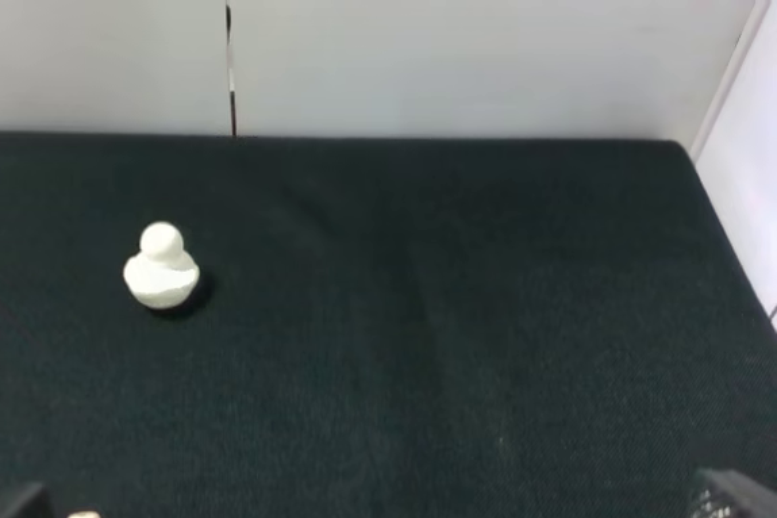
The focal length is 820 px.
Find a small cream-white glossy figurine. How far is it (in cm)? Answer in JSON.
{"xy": [162, 273], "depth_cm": 51.2}
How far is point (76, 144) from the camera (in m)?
0.63
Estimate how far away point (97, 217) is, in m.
0.58
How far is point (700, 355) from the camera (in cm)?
52.7
